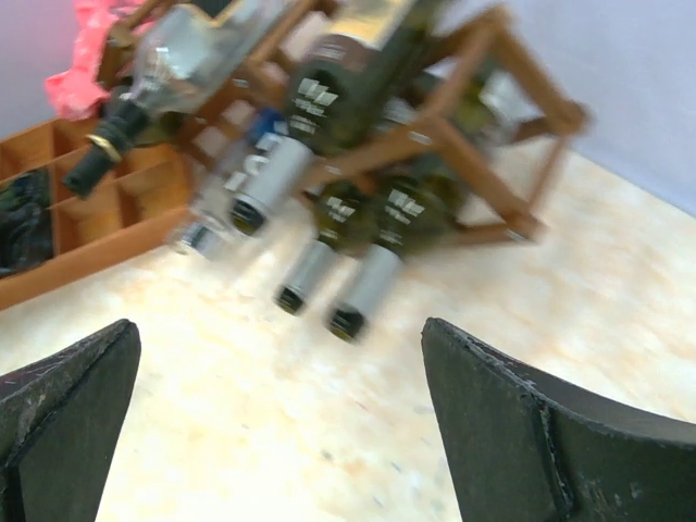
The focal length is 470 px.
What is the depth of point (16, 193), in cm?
59.9
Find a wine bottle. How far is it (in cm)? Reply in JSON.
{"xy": [343, 218], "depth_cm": 44.9}
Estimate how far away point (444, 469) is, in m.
0.42
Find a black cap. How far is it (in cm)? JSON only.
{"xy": [247, 218], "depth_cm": 30.8}
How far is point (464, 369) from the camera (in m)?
0.12
